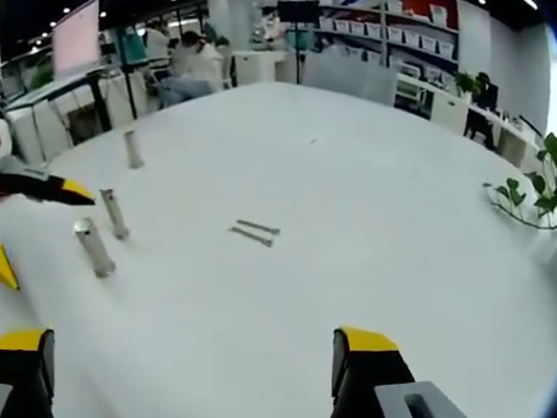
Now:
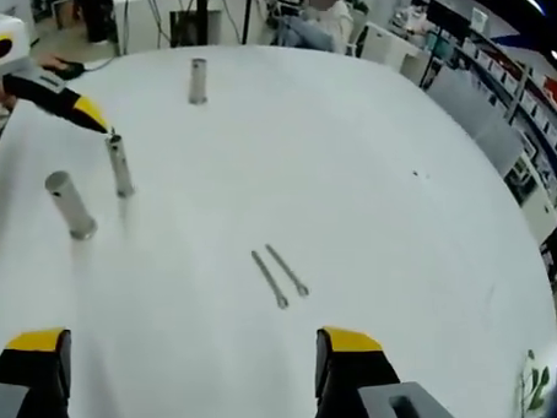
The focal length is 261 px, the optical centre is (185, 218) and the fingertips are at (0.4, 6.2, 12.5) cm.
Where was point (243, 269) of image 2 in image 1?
[230, 239]
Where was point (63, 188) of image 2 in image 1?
[90, 227]
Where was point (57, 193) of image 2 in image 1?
[87, 231]
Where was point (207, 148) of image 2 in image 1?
[164, 190]
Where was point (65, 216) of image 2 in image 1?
[91, 259]
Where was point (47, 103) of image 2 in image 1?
[36, 192]
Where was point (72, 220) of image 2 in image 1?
[97, 261]
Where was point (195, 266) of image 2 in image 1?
[199, 251]
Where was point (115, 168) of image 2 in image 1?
[112, 216]
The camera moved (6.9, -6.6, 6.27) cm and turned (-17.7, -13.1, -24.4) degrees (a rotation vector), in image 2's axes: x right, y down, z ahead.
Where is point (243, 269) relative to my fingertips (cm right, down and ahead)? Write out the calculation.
In image 1: (230, 239)
Lens distortion: small
Corrected for the turn = (230, 239) rotated by (17.7, 13.1, 24.4) degrees = (298, 190)
Disparity in y = 190 - 269 = -79 px
Pixels from centre = 190 - 218 = -28 px
Depth = (focal length · move down - pixels from centre · move ahead) / disparity = (261 · (-6.6) - (-28) · 6.27) / (-79) = (-1722.6 - (-175.56)) / (-79) = -1547.04 / (-79) = 19.6 cm
Right of the camera ≈ 4.5 cm
Down from the camera ≈ 3.9 cm
From the fingertips = (right, down, depth) - fingertips = (4.5, 3.9, 19.6) - (0.4, 6.2, 12.5) = (4.1, -2.3, 7.1) cm
Between the fingers? no
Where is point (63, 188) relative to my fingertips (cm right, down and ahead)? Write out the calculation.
In image 1: (90, 227)
Lens distortion: small
Corrected for the turn = (90, 227) rotated by (17.7, 13.1, 24.4) degrees = (171, 120)
Disparity in x = 171 - 63 = 108 px
Pixels from centre = 171 - 185 = -14 px
Depth = (focal length · move right - pixels from centre · move ahead) / disparity = (261 · 6.9 - (-14) · 6.27) / 108 = (1800.9 - (-87.78)) / 108 = 1888.68 / 108 = 17.5 cm
Right of the camera ≈ -8.9 cm
Down from the camera ≈ -2.2 cm
From the fingertips = (right, down, depth) - fingertips = (-8.9, -2.2, 17.5) - (0.4, 6.2, 12.5) = (-9.3, -8.4, 5.0) cm
Between the fingers? no
